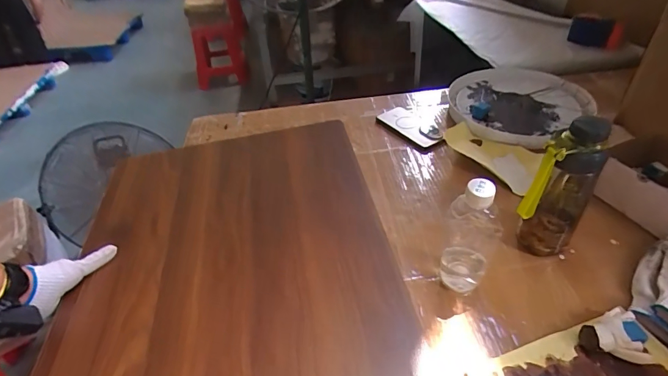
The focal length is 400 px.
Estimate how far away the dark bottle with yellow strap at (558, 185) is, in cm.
54.9
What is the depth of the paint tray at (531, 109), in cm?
90.6
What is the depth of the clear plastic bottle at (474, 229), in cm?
52.7
